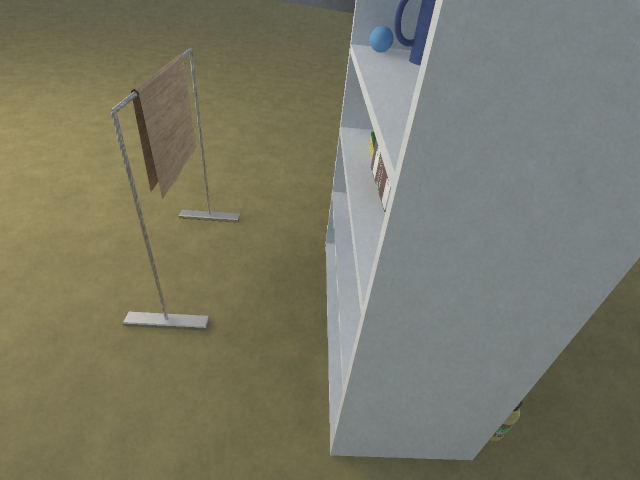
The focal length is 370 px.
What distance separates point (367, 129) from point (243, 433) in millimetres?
609

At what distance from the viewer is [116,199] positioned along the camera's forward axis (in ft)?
3.46

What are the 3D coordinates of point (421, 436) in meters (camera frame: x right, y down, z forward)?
(0.146, 0.283, 0.532)

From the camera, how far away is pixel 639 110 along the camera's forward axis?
9.54 inches

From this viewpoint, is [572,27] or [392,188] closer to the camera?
[572,27]

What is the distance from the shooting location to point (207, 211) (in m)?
1.03

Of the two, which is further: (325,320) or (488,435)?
(325,320)

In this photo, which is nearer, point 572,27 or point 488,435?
point 572,27

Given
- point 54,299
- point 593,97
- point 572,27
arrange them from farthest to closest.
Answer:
point 54,299 > point 593,97 > point 572,27

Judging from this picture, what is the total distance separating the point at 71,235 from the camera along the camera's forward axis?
91.7cm

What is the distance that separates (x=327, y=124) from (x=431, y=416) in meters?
1.38

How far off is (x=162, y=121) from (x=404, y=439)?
631mm

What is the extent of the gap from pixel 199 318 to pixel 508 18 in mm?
692

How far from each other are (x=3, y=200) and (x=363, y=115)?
991 millimetres

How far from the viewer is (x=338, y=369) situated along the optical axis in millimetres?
673

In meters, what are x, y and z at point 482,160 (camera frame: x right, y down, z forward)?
(0.116, -0.057, 0.264)

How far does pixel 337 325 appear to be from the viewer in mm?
752

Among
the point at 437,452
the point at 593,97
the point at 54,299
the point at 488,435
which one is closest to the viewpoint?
the point at 593,97

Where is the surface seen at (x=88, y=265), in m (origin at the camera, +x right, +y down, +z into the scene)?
(-0.527, 0.058, 0.842)

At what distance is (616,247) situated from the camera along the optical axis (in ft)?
1.03

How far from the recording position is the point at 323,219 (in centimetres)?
106.7

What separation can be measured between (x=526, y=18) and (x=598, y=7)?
39 millimetres

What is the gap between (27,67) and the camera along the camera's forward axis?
1901 millimetres
